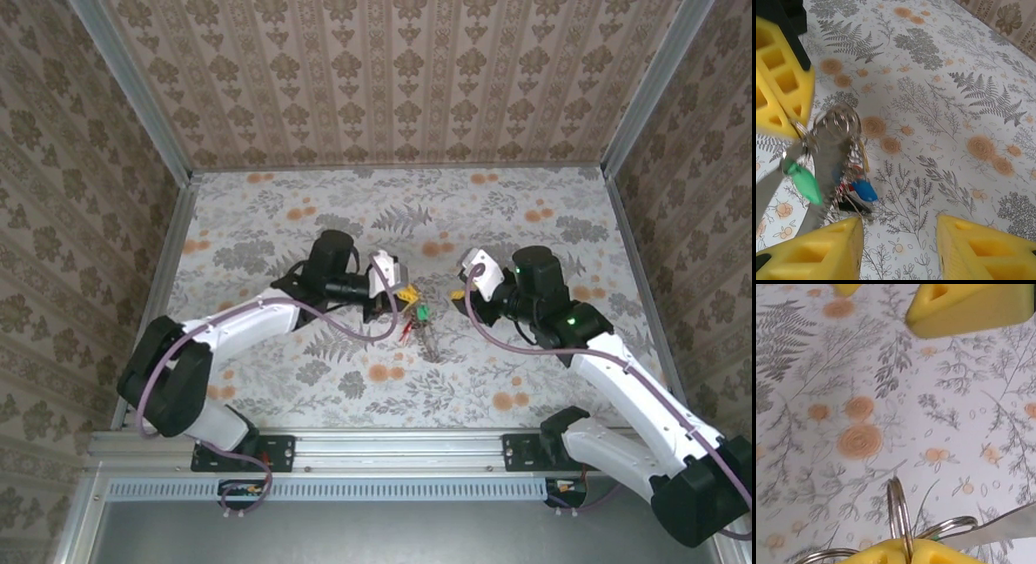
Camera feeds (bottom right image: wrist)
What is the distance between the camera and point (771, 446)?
1.144 ft

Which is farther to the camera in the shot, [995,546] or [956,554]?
[995,546]

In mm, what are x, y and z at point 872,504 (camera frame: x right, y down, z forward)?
(-18, 62, 303)

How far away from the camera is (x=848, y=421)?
0.362 meters

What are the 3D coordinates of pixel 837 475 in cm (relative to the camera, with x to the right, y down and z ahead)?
(-4.8, 4.2, 32.3)

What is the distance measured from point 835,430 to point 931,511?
0.118 m

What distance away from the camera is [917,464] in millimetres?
326

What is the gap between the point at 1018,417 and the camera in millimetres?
351

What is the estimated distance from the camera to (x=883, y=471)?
323mm

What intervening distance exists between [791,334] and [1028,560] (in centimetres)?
34.9

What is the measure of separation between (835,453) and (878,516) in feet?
0.239

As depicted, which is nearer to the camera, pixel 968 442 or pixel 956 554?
pixel 956 554

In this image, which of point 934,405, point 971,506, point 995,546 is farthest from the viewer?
point 934,405

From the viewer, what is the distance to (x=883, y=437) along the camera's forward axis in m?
0.347

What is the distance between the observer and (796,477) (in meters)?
0.325

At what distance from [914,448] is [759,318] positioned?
284mm

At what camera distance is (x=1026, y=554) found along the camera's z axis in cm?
26.9

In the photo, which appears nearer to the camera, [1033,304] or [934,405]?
[1033,304]

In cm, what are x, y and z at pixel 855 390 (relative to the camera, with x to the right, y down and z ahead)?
(-4.1, -3.3, 38.9)

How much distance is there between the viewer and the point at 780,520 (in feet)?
0.983

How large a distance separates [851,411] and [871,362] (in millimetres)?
72

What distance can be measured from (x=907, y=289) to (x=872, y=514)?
1.068 feet

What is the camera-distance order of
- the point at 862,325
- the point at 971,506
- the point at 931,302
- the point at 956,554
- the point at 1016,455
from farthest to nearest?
the point at 862,325, the point at 1016,455, the point at 971,506, the point at 931,302, the point at 956,554
